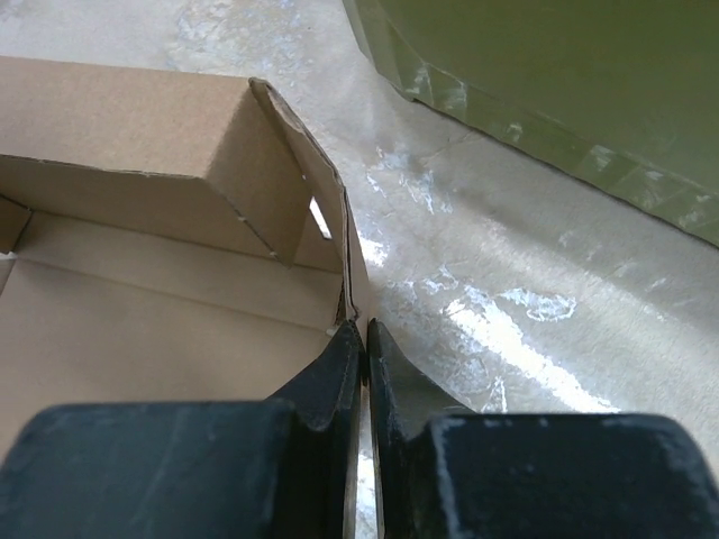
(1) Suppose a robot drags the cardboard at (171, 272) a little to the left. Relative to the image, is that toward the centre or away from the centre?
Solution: away from the centre
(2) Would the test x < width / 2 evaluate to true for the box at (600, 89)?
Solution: no
